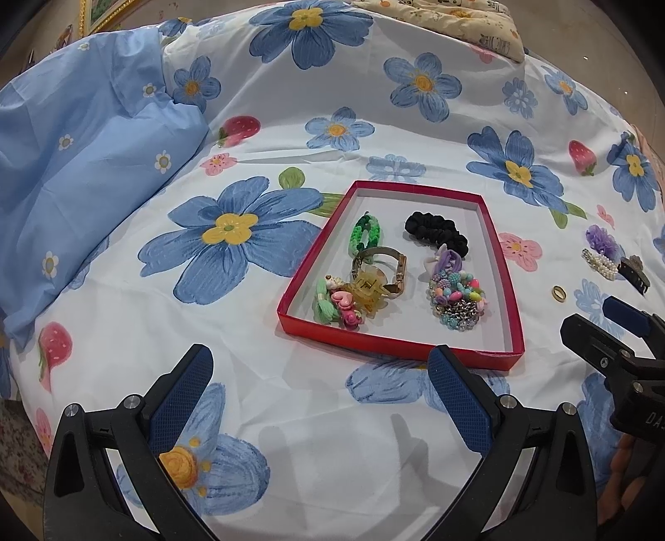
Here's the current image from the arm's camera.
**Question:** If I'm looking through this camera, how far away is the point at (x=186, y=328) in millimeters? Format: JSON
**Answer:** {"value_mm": 215}

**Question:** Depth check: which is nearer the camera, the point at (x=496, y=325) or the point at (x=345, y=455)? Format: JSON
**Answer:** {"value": "point at (x=345, y=455)"}

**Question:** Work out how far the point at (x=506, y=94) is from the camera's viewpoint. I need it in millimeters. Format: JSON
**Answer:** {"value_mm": 375}

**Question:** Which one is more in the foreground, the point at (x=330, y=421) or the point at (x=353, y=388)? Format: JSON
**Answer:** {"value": "point at (x=330, y=421)"}

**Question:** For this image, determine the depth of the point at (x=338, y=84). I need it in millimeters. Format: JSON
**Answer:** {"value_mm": 438}

